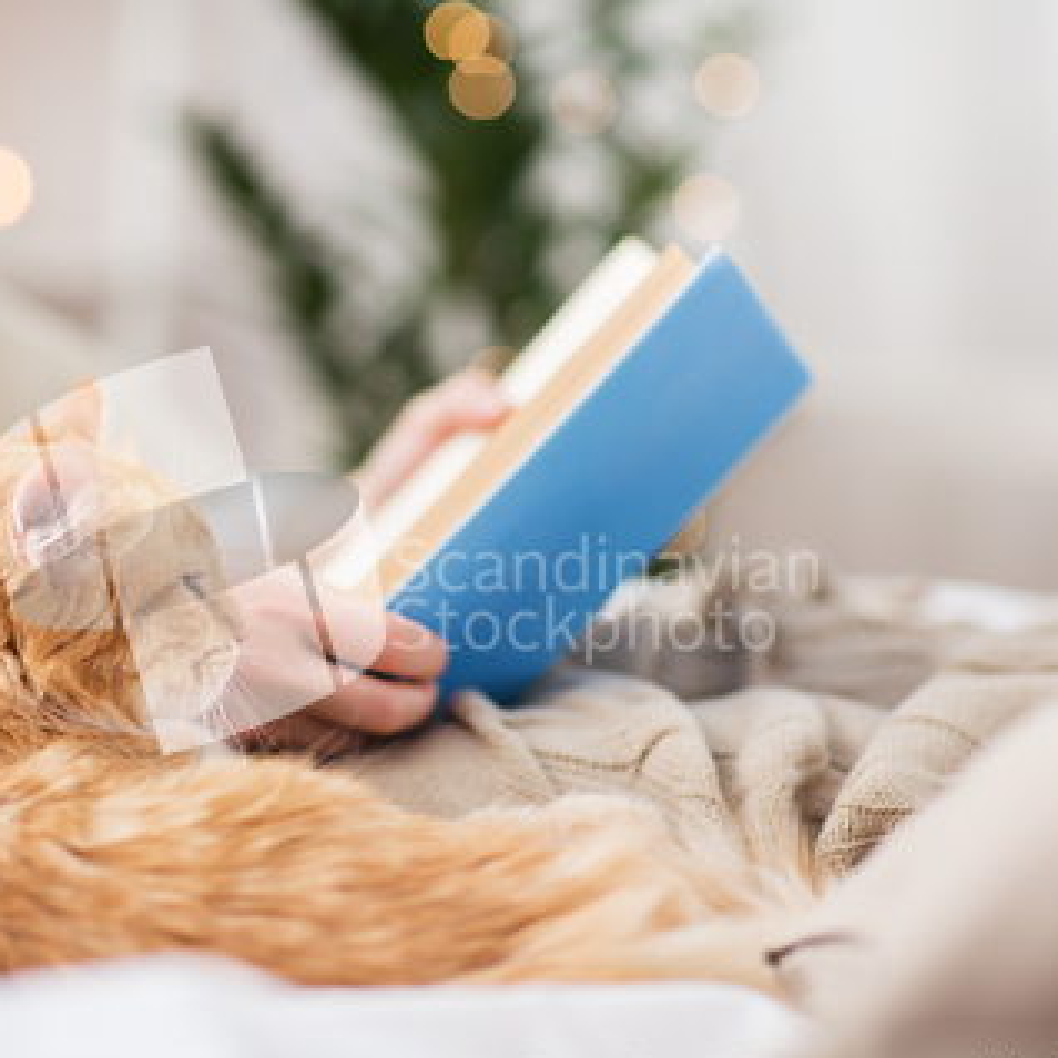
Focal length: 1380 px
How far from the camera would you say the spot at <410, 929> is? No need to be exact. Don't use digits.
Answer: seventeen inches
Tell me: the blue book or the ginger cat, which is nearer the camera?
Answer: the ginger cat
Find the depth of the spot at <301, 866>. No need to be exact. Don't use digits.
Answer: seventeen inches
